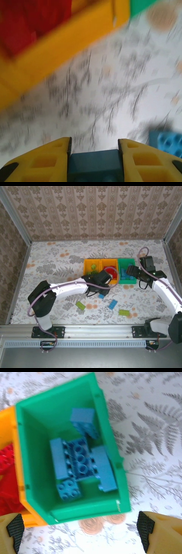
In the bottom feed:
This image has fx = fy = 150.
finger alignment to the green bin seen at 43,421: 6cm to the left, 3cm up.
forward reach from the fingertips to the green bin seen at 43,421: 19cm.
